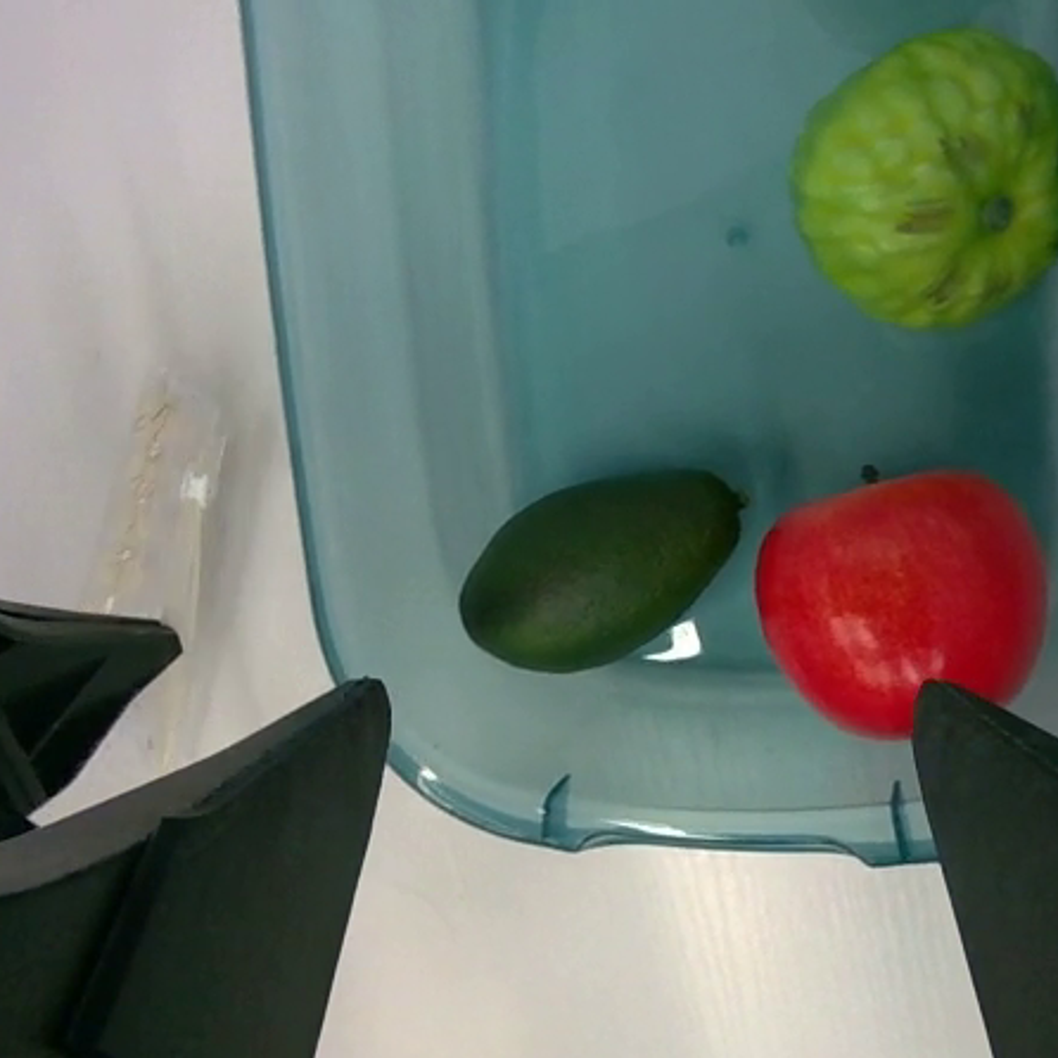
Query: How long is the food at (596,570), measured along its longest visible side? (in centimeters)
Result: Best guess, 9.5 centimeters.
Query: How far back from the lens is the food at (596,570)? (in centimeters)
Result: Approximately 28.6 centimeters.
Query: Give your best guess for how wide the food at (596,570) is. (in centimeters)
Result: It measures about 5.7 centimeters.
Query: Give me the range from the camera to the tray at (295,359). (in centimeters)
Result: Estimated at 28.2 centimeters.
